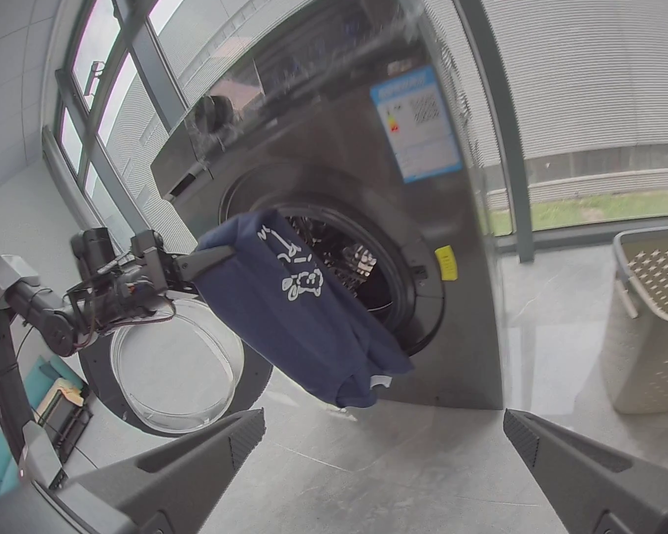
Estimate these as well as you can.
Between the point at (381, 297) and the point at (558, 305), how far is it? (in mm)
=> 615
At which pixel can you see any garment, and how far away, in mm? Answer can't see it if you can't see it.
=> (298, 309), 311mm
